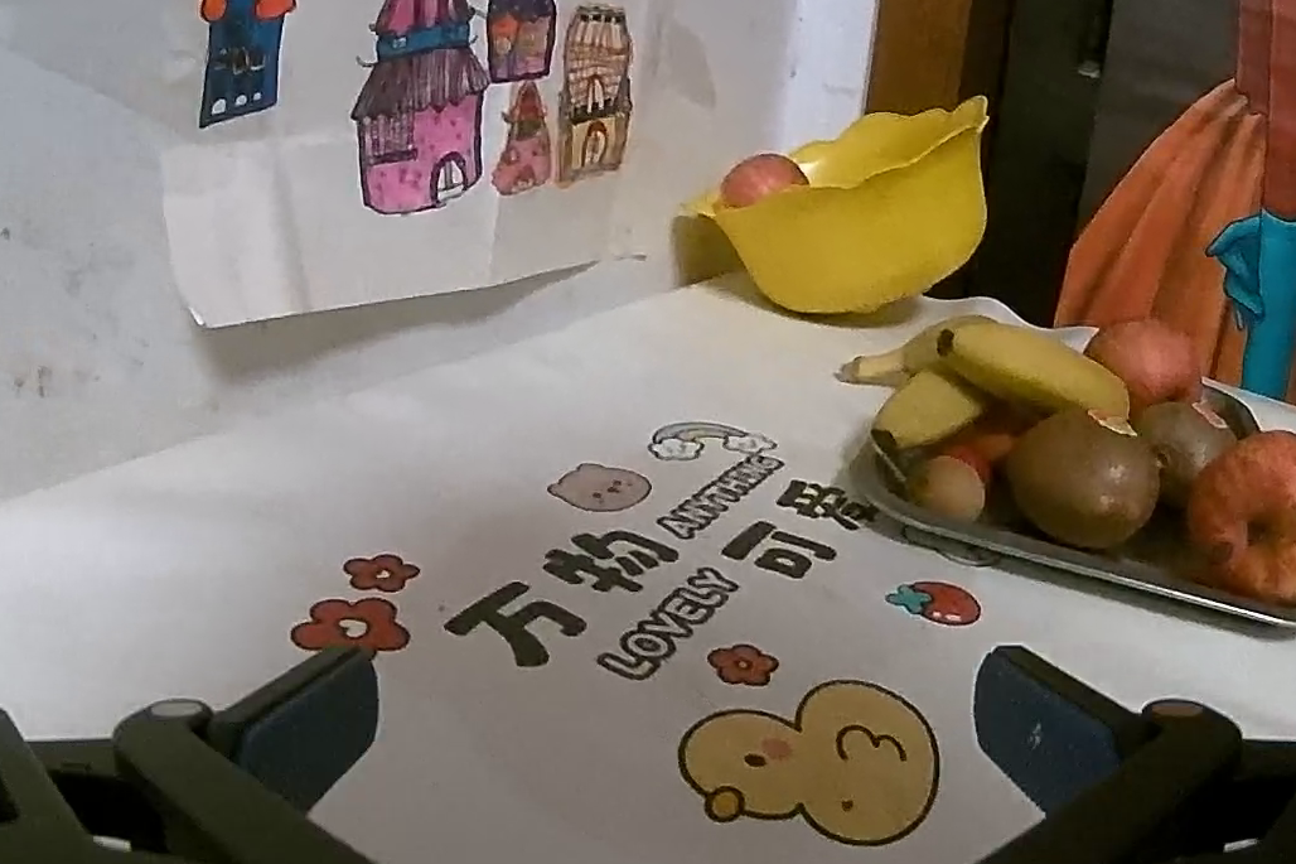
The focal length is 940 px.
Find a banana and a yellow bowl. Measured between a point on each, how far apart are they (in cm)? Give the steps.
Banana: pixel (1015, 362), depth ≈ 34.4 cm
Yellow bowl: pixel (889, 213), depth ≈ 52.9 cm
Gap in the image plane ≈ 10.0 cm
Depth gap = 52.9 - 34.4 = 18.5 cm
Distance = √(gap in the image plane² + depth gap²) = √(10.0² + 18.5²) = 21.0 cm
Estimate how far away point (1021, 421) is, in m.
0.362
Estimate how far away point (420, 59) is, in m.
0.368
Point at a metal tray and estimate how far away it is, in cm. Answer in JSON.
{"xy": [874, 476], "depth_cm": 34.2}
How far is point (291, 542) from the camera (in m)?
0.266
